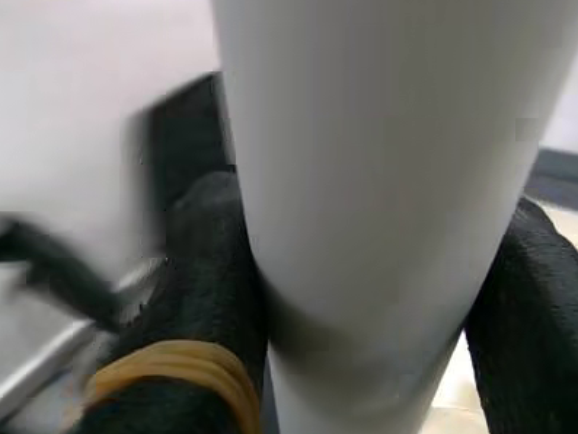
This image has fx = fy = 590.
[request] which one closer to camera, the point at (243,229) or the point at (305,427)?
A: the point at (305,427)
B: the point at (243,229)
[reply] B
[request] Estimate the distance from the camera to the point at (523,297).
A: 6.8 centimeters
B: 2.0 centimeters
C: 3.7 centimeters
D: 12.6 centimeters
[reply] A
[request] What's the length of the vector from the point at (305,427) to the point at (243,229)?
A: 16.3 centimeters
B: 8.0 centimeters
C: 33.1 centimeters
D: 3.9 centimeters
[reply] D
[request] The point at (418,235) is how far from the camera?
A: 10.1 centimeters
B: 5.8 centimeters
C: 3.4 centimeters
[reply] B
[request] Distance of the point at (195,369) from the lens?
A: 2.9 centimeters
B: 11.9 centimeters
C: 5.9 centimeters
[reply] C
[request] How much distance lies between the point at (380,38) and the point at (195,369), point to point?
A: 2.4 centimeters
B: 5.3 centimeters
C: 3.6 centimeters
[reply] C
